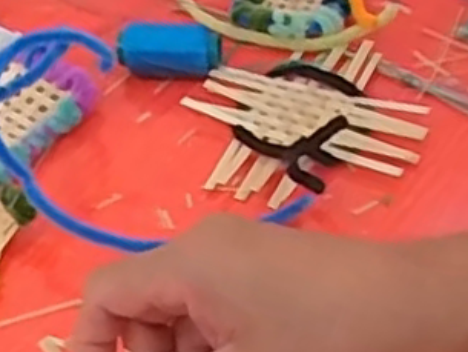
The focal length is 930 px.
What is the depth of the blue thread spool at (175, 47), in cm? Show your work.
Edges: (116, 51), (222, 53)
True span ≈ 5.7 cm
Span in the image = sqrt((222 - 116)^2 + (53 - 51)^2) = 106 px
Depth = focal length * true span / span in the image = 930 * 5.7 / 106 = 50.0 cm
